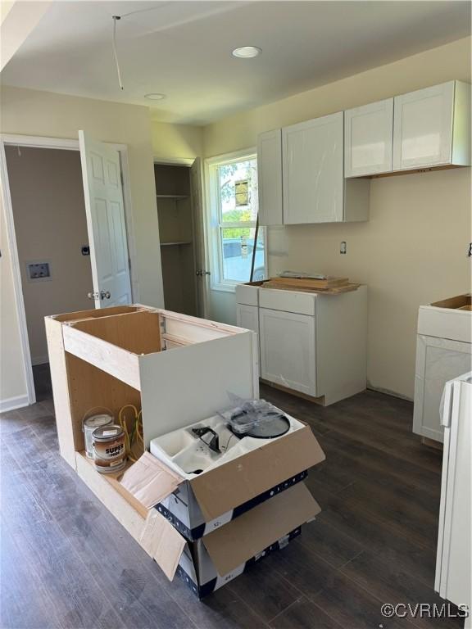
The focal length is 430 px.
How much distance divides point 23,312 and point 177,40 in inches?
93.9

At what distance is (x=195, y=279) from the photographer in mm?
5289

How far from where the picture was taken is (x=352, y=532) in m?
2.04

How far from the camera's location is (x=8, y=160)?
4.56 meters

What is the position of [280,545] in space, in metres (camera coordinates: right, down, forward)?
(0.20, 1.03, 1.94)

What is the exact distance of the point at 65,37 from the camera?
2.49m

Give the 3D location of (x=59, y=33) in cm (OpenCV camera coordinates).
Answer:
(-99, -158, 245)

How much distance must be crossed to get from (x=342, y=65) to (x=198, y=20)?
4.19ft

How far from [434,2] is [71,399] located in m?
2.89

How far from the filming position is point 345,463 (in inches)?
102

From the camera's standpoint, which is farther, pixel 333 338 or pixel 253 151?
pixel 253 151

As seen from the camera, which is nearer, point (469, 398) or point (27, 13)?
point (469, 398)

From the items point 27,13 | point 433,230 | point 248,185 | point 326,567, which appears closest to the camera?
point 326,567

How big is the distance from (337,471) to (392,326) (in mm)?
1415

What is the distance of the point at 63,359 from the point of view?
2463mm

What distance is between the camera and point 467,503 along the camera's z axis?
143 centimetres

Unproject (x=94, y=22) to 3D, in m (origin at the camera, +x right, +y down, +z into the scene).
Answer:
(-0.75, -1.56, 2.32)

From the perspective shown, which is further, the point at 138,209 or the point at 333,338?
the point at 138,209

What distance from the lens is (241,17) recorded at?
2312 millimetres

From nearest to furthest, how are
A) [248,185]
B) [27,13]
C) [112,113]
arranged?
[27,13], [112,113], [248,185]

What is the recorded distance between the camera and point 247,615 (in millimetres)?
1626

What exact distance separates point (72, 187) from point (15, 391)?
2475mm

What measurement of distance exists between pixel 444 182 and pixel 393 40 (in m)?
0.97
